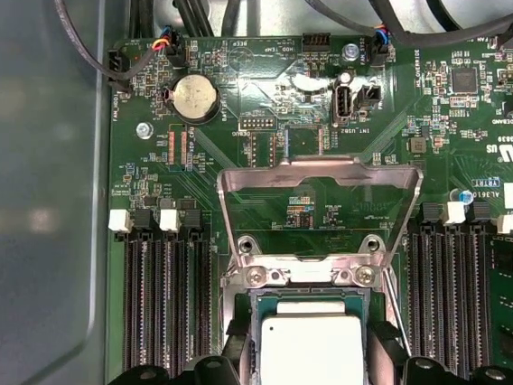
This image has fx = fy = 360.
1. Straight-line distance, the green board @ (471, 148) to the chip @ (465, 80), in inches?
Somewhere around 1.2 in.
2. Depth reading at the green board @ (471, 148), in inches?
I'd say 6.3 in.
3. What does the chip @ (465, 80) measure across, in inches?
Probably around 0.4 in.
